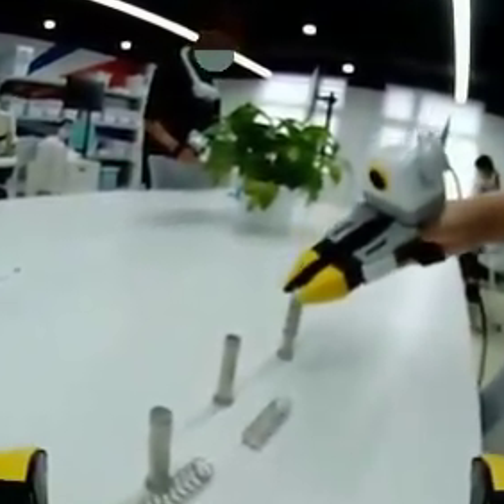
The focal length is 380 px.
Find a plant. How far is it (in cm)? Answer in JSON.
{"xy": [276, 152], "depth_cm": 90.9}
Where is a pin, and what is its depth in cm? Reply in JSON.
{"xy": [224, 397], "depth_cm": 28.5}
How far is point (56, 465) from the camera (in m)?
0.186
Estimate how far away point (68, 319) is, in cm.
36.4
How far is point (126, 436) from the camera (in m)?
0.228
